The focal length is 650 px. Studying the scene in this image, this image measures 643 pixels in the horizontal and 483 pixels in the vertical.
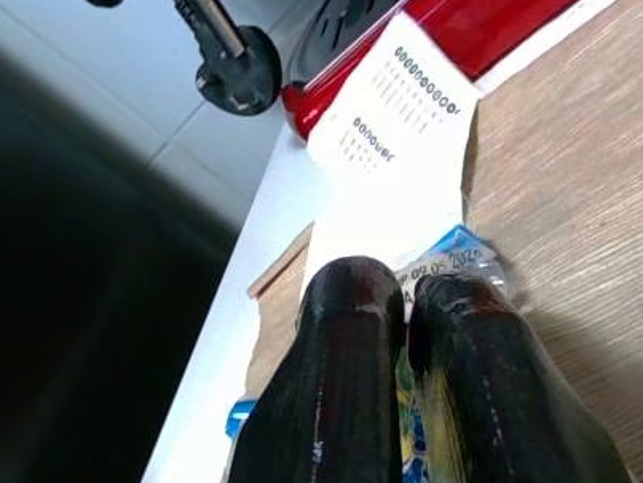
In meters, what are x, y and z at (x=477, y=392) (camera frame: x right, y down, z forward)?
(0.016, 0.015, 0.065)

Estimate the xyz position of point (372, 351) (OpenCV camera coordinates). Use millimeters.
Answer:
(6, 12, 71)

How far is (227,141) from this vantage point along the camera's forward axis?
62.4cm

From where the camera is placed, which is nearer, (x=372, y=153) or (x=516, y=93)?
(x=516, y=93)

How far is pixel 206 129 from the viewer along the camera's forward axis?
2.032ft

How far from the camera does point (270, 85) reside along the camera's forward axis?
34.6 cm

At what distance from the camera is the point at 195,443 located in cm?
25.9

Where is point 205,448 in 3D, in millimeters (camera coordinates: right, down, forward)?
(-45, 80, 248)

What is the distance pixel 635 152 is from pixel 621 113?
0.020 m

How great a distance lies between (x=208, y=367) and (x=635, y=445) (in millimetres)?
223

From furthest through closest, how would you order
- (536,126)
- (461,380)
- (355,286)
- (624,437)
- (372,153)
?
(372,153) > (536,126) > (624,437) > (355,286) > (461,380)

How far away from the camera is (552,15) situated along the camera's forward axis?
0.794 feet

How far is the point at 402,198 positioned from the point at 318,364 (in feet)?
0.565

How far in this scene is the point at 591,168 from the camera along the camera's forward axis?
16.5cm

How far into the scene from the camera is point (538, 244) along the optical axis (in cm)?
16.2

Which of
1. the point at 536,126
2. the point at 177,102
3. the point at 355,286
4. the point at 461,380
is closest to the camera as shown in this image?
the point at 461,380

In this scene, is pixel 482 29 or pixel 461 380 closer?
pixel 461 380

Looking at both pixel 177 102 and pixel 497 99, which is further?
pixel 177 102

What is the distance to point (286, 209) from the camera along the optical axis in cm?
35.9

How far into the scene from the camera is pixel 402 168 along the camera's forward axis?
25.2 cm

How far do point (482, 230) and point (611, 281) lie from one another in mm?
56

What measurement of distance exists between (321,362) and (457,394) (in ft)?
0.049

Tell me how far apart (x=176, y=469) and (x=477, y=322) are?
0.215 metres
